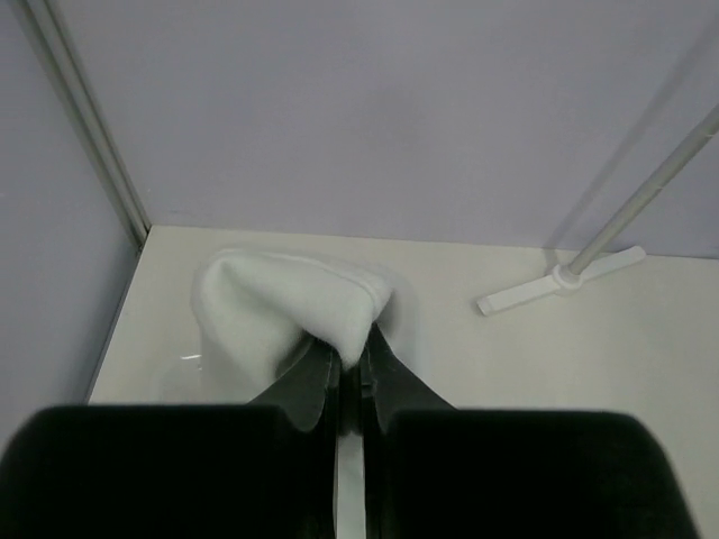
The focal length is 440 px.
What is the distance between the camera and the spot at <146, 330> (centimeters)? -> 65.0 cm
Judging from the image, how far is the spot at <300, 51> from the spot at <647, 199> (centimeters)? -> 49.5 cm
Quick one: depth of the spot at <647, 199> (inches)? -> 23.2 in
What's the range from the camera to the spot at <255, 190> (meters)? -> 0.699 m
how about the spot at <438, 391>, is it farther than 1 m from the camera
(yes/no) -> No
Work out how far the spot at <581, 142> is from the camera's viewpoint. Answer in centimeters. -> 62.6 cm
